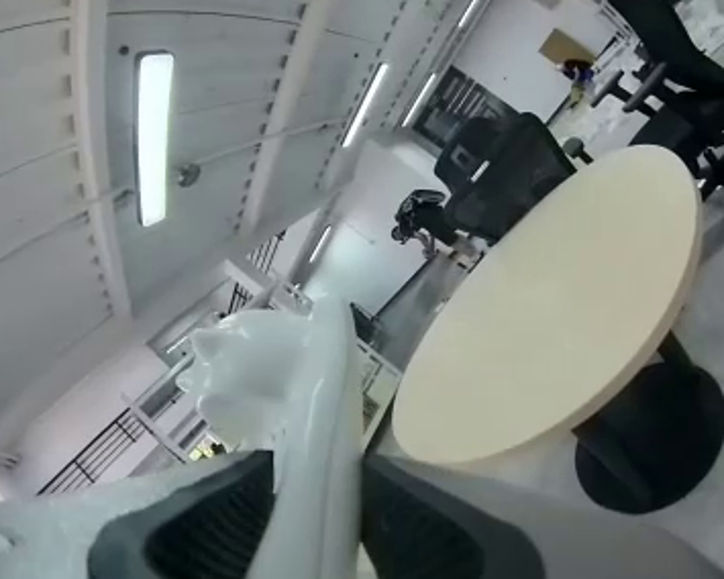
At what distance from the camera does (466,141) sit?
1.018 metres

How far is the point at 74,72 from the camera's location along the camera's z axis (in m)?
0.951

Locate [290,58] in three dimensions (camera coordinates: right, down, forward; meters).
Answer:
(-0.581, -2.099, 2.390)

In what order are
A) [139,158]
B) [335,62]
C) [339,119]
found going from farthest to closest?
1. [339,119]
2. [335,62]
3. [139,158]

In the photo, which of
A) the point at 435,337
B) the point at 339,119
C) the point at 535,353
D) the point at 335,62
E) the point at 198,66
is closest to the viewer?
the point at 535,353

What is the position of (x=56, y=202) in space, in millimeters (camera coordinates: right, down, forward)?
(-1846, -570, 1331)

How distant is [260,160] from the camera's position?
3124mm

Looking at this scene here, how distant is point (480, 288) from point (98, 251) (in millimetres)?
2559

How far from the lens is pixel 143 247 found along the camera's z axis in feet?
7.813

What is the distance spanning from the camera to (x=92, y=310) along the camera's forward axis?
2.181 metres

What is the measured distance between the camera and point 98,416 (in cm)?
541.6

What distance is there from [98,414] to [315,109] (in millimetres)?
7935

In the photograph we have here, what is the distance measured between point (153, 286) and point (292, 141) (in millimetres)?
2342

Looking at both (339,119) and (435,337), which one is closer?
(435,337)

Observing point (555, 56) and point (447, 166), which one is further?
point (555, 56)

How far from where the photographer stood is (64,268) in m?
1.652

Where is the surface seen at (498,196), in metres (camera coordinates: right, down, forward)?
(0.508, -0.342, 1.103)

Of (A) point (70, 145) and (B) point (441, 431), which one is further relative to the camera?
(A) point (70, 145)

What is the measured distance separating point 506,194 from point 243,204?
10.614 ft

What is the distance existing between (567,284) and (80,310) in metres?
3.193

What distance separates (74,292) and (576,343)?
299.1cm

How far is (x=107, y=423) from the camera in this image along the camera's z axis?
5.453 metres

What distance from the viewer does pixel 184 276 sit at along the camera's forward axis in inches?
122.84
